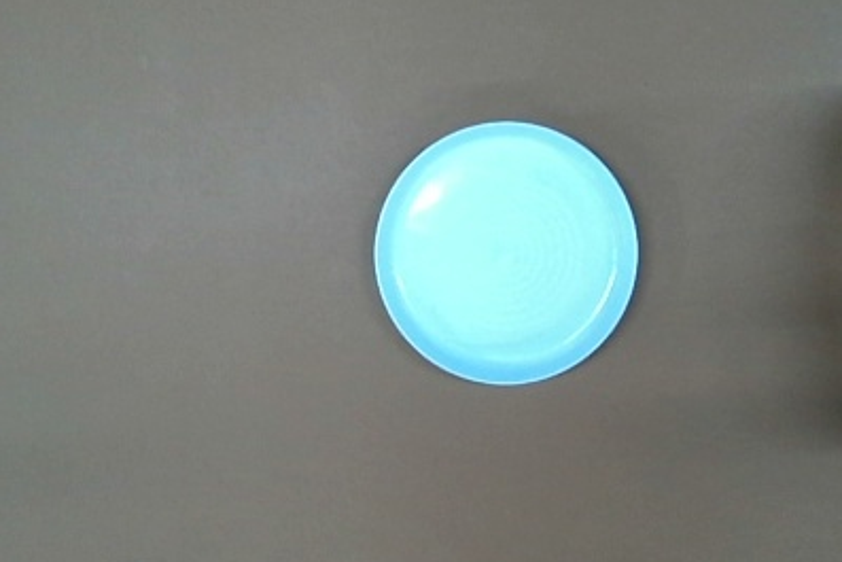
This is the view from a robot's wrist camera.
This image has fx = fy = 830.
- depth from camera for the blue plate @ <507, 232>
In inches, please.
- ~23.3 in
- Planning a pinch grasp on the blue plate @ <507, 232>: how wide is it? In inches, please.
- ~7.3 in
